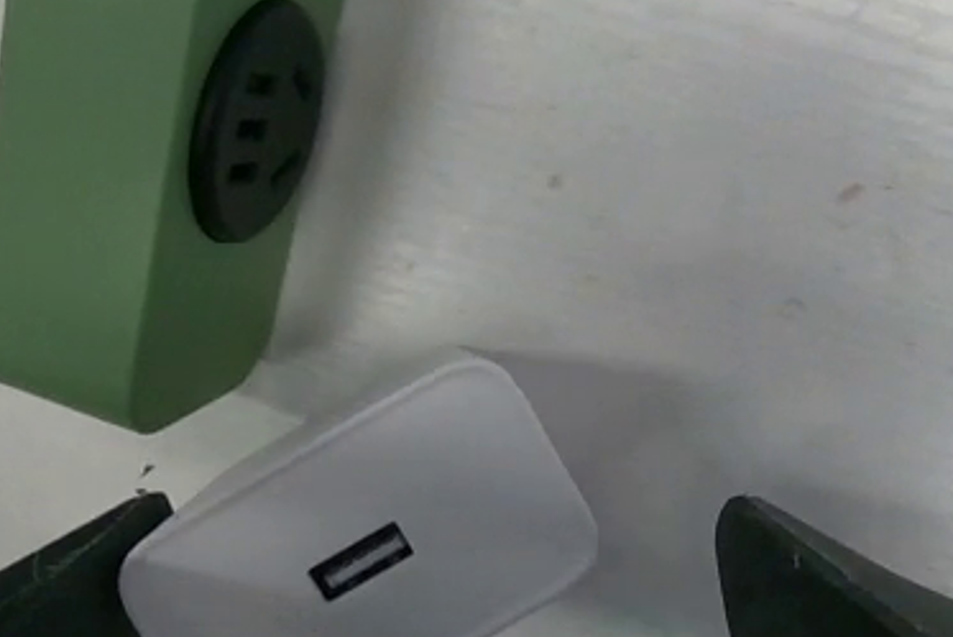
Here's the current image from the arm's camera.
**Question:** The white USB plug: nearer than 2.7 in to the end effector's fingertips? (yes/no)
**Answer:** Yes

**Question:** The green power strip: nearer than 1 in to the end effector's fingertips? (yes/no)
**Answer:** No

